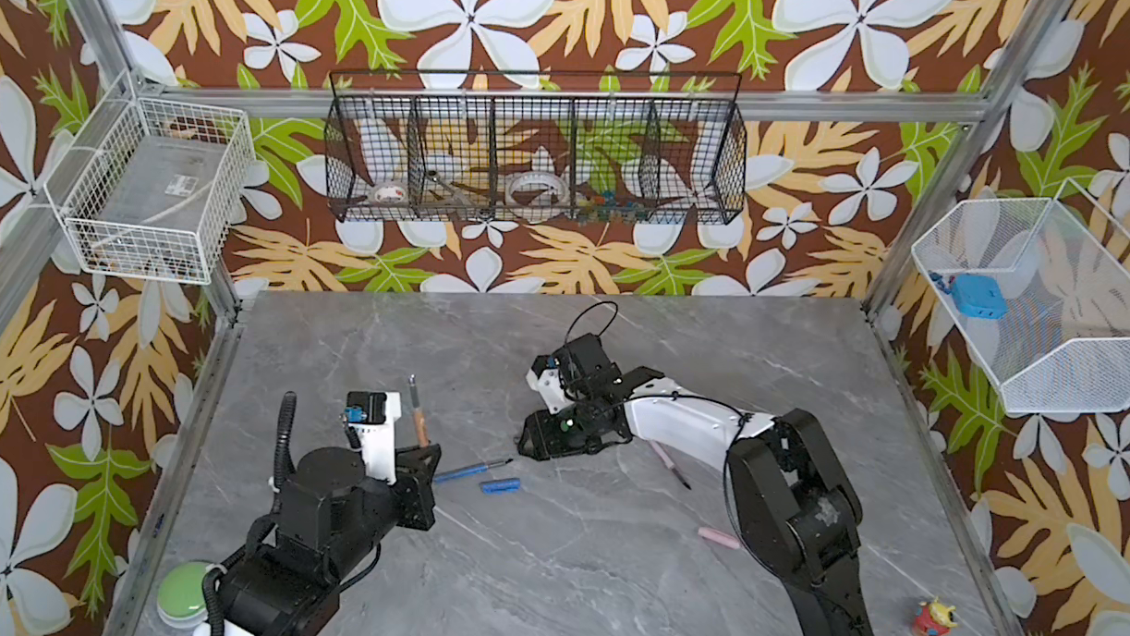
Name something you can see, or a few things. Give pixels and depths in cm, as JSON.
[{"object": "blue object in basket", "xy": [974, 293], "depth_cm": 87.2}, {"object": "black wire basket", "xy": [416, 148], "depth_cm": 98.5}, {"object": "aluminium left corner post", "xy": [98, 5], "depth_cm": 84.4}]
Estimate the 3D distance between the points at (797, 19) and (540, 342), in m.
0.598
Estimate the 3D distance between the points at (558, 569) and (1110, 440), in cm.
65.8
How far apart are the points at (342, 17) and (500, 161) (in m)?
0.281
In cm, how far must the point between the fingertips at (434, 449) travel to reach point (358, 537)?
16.9
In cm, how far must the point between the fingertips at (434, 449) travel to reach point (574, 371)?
21.6
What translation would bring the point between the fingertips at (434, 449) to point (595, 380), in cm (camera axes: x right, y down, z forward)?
19.1, -7.7, 8.4
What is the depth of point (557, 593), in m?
0.900
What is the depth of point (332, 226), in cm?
114.9
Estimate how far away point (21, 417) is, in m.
0.744
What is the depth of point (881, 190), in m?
1.085
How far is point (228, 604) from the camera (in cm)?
53.2
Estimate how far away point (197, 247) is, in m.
0.786
